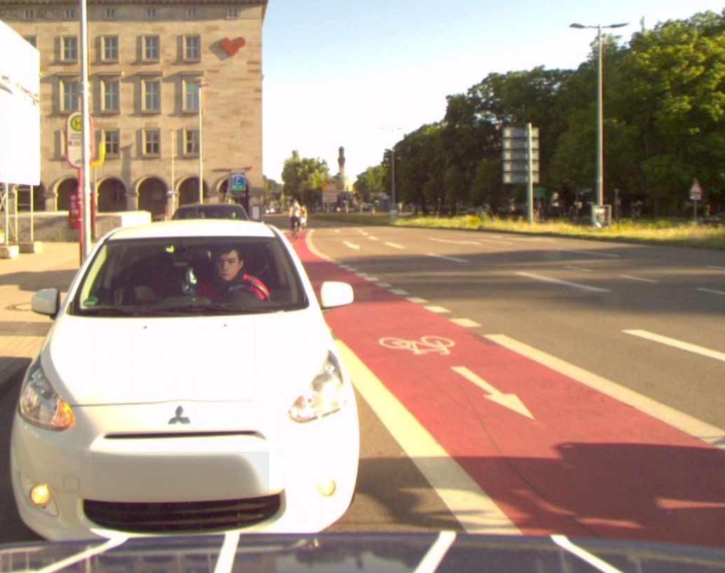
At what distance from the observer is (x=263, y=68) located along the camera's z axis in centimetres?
5354

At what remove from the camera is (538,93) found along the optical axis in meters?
78.1

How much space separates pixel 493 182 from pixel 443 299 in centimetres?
6744

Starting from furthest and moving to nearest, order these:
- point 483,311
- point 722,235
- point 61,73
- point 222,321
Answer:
point 61,73 → point 722,235 → point 483,311 → point 222,321

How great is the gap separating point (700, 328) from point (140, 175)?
50.3 metres

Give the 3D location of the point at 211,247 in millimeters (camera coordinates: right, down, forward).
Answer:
(-1066, -264, 4270)

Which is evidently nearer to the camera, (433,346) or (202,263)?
(202,263)

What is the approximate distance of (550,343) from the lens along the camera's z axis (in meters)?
8.11

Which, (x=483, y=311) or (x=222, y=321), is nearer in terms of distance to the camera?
(x=222, y=321)

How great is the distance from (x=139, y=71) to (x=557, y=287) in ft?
158

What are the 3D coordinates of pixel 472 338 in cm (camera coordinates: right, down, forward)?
(121, 59, 825)

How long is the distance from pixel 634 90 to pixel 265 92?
30634 millimetres

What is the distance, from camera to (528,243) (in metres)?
24.3

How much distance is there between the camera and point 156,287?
14.8 feet

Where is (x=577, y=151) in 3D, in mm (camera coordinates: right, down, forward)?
(17501, -11758, 58349)

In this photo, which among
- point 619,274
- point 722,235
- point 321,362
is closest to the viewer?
point 321,362

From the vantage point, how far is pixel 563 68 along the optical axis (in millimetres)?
78848

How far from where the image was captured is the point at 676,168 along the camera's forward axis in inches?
2211

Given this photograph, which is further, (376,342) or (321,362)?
(376,342)

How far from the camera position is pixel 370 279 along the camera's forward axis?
1434 cm

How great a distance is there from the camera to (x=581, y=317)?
983 centimetres

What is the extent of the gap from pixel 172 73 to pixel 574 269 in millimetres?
45409

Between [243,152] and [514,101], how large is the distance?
38472 millimetres
